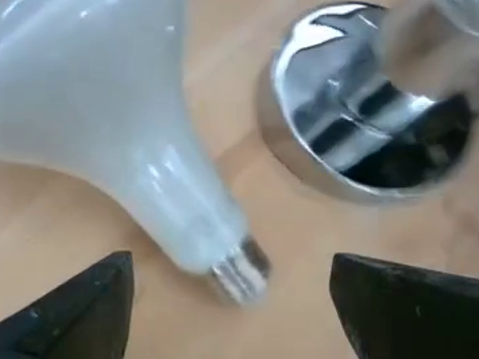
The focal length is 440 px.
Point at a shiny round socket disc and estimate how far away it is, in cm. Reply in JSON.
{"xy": [371, 158], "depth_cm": 19.9}
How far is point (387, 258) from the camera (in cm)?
19.5
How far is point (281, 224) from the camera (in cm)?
19.1
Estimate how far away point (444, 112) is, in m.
0.213
